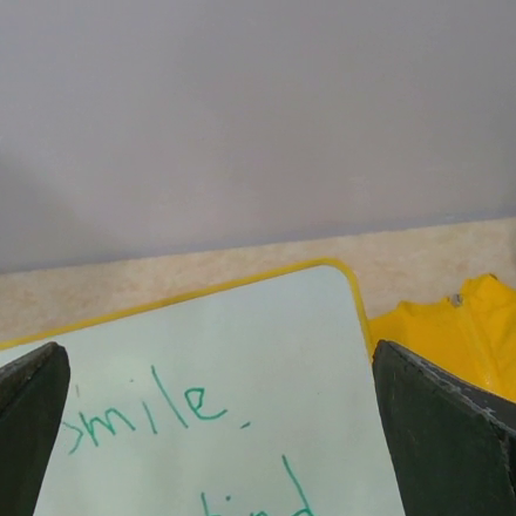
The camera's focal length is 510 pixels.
How far to go forward till I'm level with the whiteboard at x=218, y=461 (inches)? Tell me briefly.
I'd say 3.1 inches.
Estimate how far the whiteboard at x=218, y=461 sits to the left or right of the gripper tips. I need it in inches. Tell me briefly.
That's 0.4 inches left.
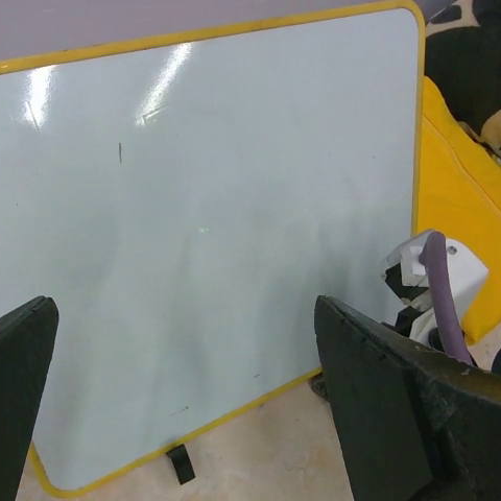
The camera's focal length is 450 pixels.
How far to go forward till I'm level with the whiteboard at x=171, y=183 (inches)? Tell me briefly.
I'd say 5.0 inches.
Estimate how far the whiteboard at x=171, y=183 sits to the left or right of the gripper tips. I need it in inches. Tell me briefly.
That's 0.3 inches left.
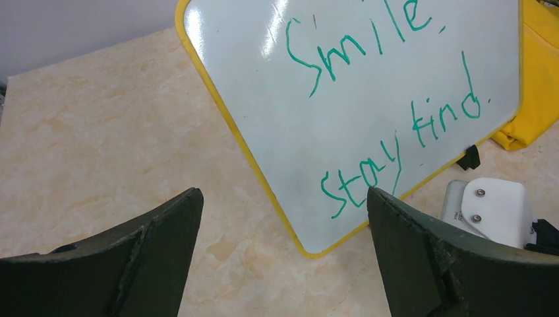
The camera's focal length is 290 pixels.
How far to go forward till I'm level with the whiteboard at x=362, y=86 (inches)? Tell me briefly.
I'd say 5.7 inches.
Estimate how far the whiteboard at x=362, y=86 sits to the left or right of the gripper tips. I need it in inches. Tell me briefly.
That's 2.9 inches right.
